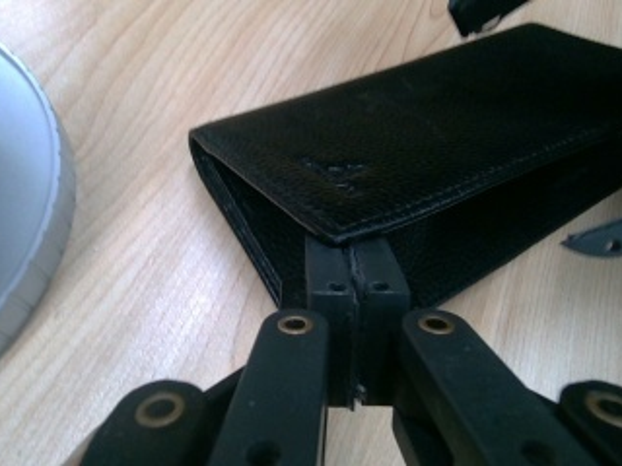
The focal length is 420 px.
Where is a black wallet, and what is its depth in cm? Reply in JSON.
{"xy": [449, 154], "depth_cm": 11.3}
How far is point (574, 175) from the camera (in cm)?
18.6
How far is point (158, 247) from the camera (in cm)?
14.7
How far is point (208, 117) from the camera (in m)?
0.176
